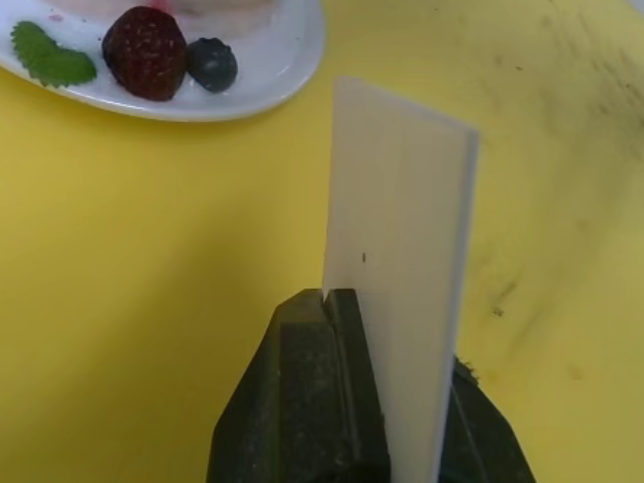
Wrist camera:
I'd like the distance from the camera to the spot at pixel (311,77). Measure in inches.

Depth: 7.3 inches.

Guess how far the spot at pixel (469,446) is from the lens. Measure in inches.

Its depth is about 2.5 inches.

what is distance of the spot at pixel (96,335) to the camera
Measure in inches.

It's 4.2 inches away.

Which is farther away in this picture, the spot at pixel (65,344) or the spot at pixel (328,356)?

the spot at pixel (65,344)

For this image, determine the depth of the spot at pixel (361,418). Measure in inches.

I'd estimate 2.5 inches.

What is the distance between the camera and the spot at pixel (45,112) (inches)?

Looks like 5.2 inches.

